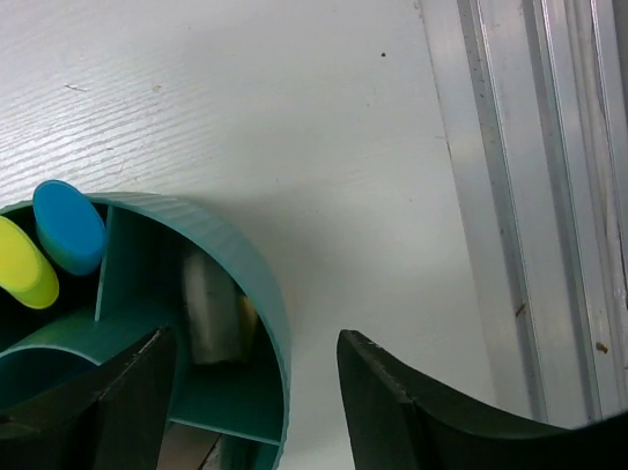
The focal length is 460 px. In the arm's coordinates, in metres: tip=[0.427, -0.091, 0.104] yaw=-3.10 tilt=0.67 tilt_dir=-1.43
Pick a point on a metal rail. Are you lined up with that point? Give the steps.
Metal rail: at (536, 196)
Where the gripper would land, going straight down: (272, 279)
Gap right in the picture ≈ 0.142 m
Gap up in the picture ≈ 0.043 m
Picture right, in the arm's axes = (cos(yaw), sin(yaw)) = (cos(-3.10), sin(-3.10)) = (-0.999, -0.042)
Picture up, in the arm's axes = (-sin(yaw), cos(yaw)) = (0.042, -0.999)
Move = gap right × picture right + gap up × picture up = 0.142 × (-0.999, -0.042) + 0.043 × (0.042, -0.999) = (-0.140, -0.049) m
New position = tip + move = (0.427, -0.091) + (-0.140, -0.049) = (0.287, -0.140) m
Length of the move = √((-0.140)² + (-0.049)²) = 0.148 m
Lined up (within 0.02 m)? 0.148 ≥ 0.02, so no
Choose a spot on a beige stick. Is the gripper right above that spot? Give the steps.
Beige stick: at (213, 313)
Where the gripper would land, going straight down: (272, 279)
Gap right in the picture ≈ -0.021 m
Gap up in the picture ≈ -0.003 m
Picture right, in the arm's axes = (cos(yaw), sin(yaw)) = (cos(-3.10), sin(-3.10)) = (-0.999, -0.042)
Picture up, in the arm's axes = (-sin(yaw), cos(yaw)) = (0.042, -0.999)
Move = gap right × picture right + gap up × picture up = -0.021 × (-0.999, -0.042) + (-0.003) × (0.042, -0.999) = (0.021, 0.004) m
New position = tip + move = (0.427, -0.091) + (0.021, 0.004) = (0.448, -0.087) m
Length of the move = √(0.021² + 0.004²) = 0.021 m
Lined up (within 0.02 m)? 0.021 ≥ 0.02, so no
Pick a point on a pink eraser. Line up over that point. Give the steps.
Pink eraser: at (183, 463)
Where the gripper would land, going straight down: (272, 279)
Gap right in the picture ≈ -0.032 m
Gap up in the picture ≈ -0.060 m
Picture right, in the arm's axes = (cos(yaw), sin(yaw)) = (cos(-3.10), sin(-3.10)) = (-0.999, -0.042)
Picture up, in the arm's axes = (-sin(yaw), cos(yaw)) = (0.042, -0.999)
Move = gap right × picture right + gap up × picture up = -0.032 × (-0.999, -0.042) + (-0.060) × (0.042, -0.999) = (0.029, 0.061) m
New position = tip + move = (0.427, -0.091) + (0.029, 0.061) = (0.456, -0.030) m
Length of the move = √(0.029² + 0.061²) = 0.068 m
Lined up already (within 0.02 m)? 0.068 ≥ 0.02, so no
